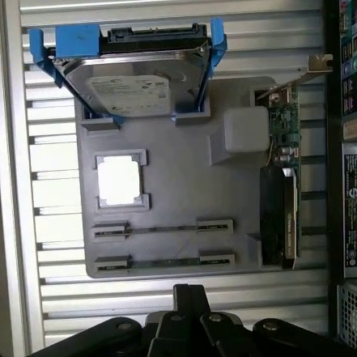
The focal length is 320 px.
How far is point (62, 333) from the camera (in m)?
0.361
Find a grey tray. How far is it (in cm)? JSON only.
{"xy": [173, 186], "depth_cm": 34.4}
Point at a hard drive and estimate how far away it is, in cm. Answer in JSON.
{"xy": [133, 85], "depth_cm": 23.9}
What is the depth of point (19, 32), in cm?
34.7
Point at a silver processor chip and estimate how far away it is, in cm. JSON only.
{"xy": [121, 181], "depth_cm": 33.2}
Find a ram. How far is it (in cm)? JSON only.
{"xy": [164, 261], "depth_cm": 34.8}
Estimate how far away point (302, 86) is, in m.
0.347
